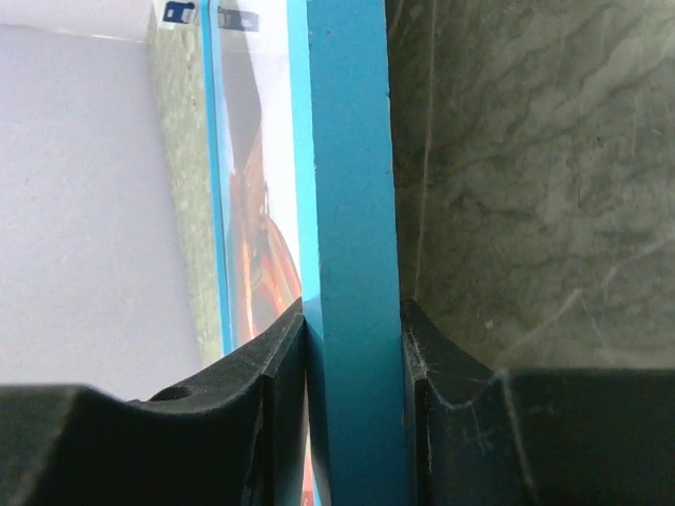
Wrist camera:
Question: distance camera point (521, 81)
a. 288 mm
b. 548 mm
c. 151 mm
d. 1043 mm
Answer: c.

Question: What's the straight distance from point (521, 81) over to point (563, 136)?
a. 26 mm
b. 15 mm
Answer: a.

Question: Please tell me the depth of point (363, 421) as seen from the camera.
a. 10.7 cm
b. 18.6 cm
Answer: a.

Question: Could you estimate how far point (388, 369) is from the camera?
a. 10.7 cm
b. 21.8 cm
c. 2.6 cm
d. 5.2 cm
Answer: a.

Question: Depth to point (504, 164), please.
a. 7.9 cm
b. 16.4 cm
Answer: b.

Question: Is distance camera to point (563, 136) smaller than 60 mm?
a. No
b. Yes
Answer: a.

